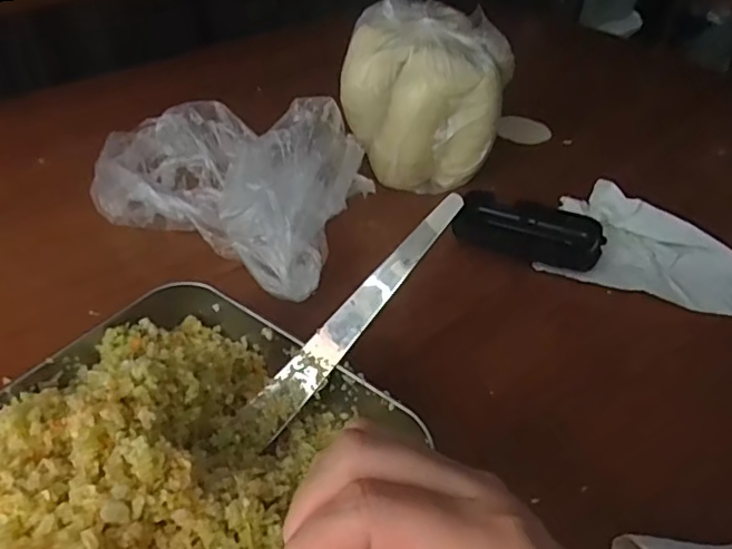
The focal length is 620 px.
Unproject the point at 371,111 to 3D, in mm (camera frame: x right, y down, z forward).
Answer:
(5, -137, 523)

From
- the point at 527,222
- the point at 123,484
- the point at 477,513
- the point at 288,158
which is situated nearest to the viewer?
the point at 477,513

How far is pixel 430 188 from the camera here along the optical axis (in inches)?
21.59

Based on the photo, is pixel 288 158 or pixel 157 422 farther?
pixel 288 158

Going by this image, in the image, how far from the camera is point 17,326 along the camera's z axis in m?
0.418

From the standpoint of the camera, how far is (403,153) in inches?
20.28

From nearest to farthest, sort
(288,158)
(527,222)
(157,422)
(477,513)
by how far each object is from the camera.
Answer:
(477,513) < (157,422) < (288,158) < (527,222)

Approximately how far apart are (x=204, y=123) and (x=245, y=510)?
0.335 metres

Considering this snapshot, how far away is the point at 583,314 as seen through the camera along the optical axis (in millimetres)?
431

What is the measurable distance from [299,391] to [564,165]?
40.8 centimetres

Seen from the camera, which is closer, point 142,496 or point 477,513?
point 477,513

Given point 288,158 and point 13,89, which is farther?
point 13,89

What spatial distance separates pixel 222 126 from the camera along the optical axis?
1.661 feet

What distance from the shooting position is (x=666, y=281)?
1.532 ft

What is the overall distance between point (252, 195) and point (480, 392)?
196 millimetres

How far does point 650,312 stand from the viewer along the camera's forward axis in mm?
435

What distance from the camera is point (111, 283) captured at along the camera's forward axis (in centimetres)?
46.5

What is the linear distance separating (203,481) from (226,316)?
127 millimetres

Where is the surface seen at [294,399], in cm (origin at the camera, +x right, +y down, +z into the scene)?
(-3.8, 6.7, 33.9)

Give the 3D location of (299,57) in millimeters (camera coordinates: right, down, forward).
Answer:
(-94, -305, 869)

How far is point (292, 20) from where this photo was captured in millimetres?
913

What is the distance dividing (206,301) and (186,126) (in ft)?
0.591

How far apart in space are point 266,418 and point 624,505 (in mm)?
203
